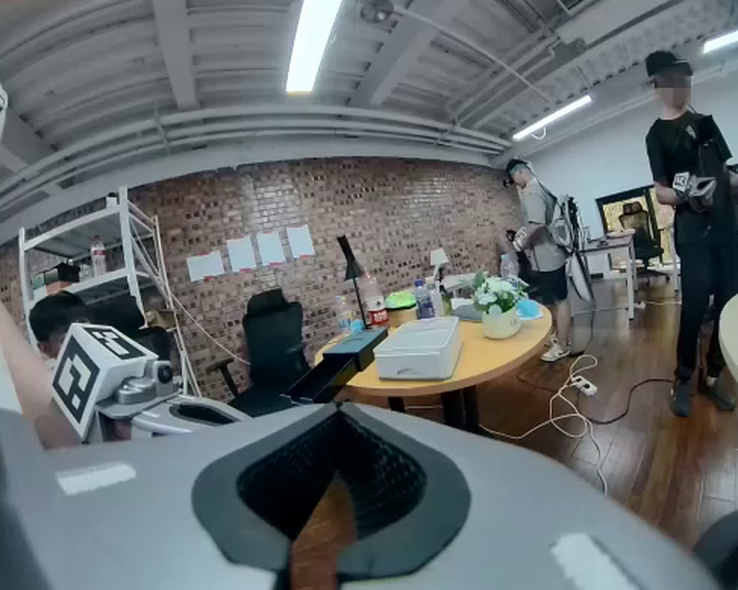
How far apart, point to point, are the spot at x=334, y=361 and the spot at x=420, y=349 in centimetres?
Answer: 32 cm.
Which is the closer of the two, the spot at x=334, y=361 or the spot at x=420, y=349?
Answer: The spot at x=420, y=349.
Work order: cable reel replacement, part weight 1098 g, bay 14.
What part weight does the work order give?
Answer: The work order gives a part weight of 1098 g.
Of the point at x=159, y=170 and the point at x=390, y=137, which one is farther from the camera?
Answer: The point at x=390, y=137.
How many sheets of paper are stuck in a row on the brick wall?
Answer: Four sheets
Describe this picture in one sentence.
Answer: A wide-angle view past a gripper shows a workroom with a brick wall, a round wooden table holding a white container, bottles and flowers, and people standing on the right.
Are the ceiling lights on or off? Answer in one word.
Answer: On
